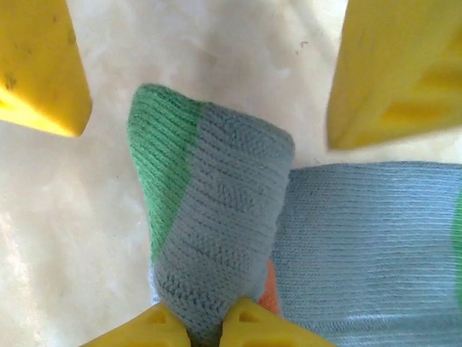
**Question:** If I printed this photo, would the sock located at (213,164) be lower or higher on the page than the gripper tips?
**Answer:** Higher.

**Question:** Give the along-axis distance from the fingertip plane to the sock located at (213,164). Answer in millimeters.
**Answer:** Approximately 12 mm.

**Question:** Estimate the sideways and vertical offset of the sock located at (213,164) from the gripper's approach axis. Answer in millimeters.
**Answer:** 5 mm to the right, 42 mm up.

